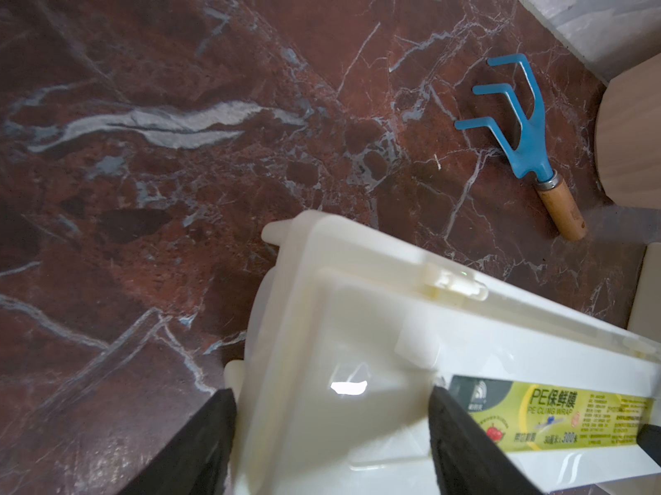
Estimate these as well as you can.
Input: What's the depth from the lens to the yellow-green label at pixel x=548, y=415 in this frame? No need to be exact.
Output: Approximately 13 centimetres
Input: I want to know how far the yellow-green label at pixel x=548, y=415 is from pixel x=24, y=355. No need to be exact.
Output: Approximately 24 centimetres
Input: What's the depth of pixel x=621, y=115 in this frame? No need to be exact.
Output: Approximately 30 centimetres
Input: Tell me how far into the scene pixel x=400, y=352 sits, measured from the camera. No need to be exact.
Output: Approximately 9 centimetres
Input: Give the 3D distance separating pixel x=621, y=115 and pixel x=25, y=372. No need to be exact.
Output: Approximately 51 centimetres
